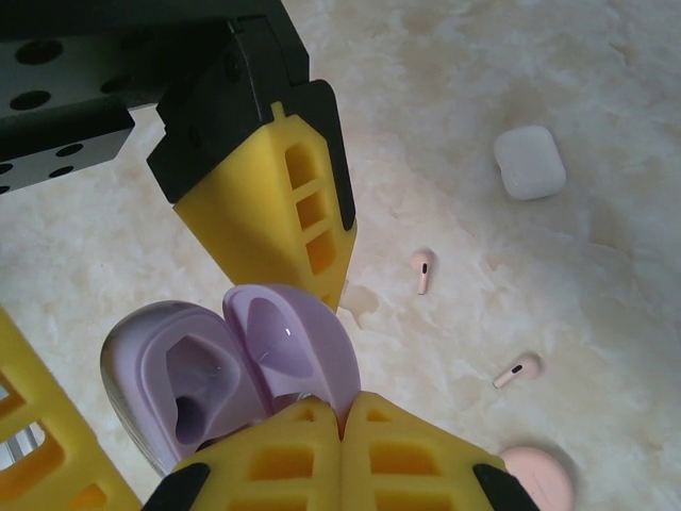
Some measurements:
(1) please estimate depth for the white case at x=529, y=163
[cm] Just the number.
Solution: 31.9
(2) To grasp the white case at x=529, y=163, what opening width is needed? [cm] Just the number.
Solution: 4.5
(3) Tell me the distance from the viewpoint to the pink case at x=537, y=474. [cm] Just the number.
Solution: 25.8
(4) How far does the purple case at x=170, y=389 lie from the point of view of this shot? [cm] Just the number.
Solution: 7.5
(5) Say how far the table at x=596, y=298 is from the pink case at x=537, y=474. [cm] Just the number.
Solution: 13.0
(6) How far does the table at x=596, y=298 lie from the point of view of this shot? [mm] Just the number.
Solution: 301
